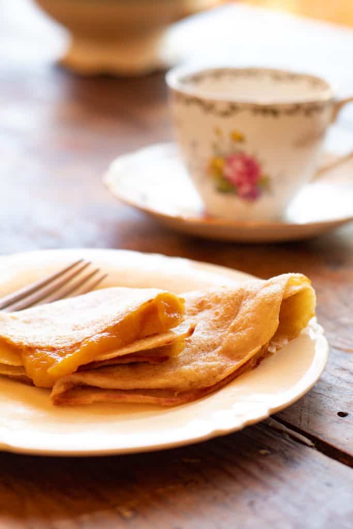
Give me the range from the camera to the folded crepe seen at (208, 346). Report lengths in centimeters.
Answer: 56 cm
